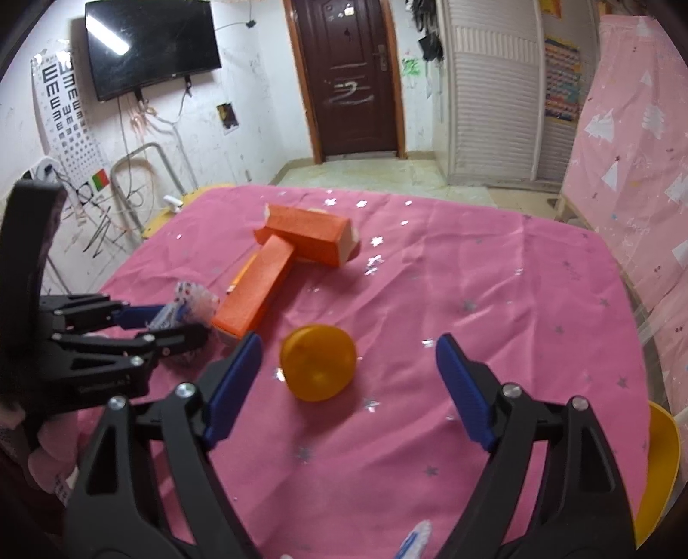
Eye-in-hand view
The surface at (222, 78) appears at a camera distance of 1.298 m.
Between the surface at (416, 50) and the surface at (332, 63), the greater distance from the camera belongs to the surface at (332, 63).
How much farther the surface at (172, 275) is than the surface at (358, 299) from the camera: 0.051 m.
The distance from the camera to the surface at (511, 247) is 0.202 m.
